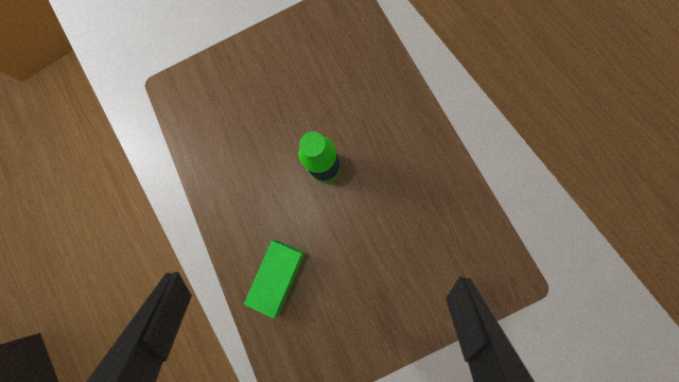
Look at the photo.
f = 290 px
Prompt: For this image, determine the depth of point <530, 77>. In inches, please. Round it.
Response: 47in

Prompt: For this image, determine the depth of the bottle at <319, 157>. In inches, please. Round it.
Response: 13in

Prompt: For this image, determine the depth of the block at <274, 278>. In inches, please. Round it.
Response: 15in

